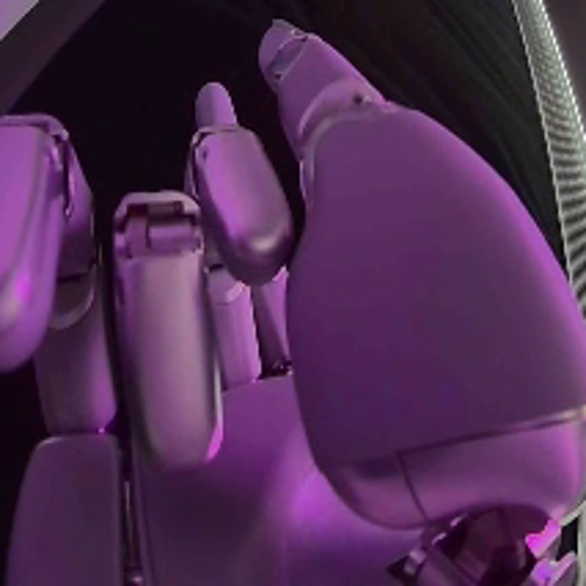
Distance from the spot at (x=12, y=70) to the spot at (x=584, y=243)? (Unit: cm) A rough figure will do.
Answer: Around 208 cm, point to point.
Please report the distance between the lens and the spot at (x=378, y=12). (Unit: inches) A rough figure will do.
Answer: 44 in or so.
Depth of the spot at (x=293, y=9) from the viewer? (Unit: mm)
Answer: About 874 mm from the camera.
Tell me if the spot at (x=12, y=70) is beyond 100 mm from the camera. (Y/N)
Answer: Y
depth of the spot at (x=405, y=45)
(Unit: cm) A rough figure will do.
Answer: Its depth is about 118 cm.
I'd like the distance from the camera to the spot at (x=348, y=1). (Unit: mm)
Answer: Somewhere near 1039 mm.
